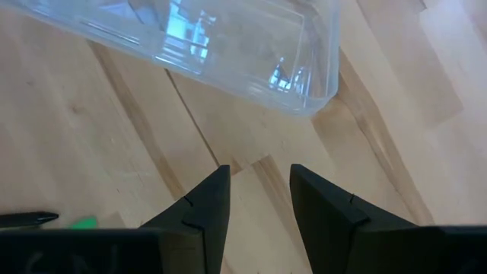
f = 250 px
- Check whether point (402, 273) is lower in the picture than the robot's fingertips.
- Yes.
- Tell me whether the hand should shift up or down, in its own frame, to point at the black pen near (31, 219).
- Down.
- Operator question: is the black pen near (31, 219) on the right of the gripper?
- No.
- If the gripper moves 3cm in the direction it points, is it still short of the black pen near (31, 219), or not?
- Yes.
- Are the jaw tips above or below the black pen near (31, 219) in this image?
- Above.
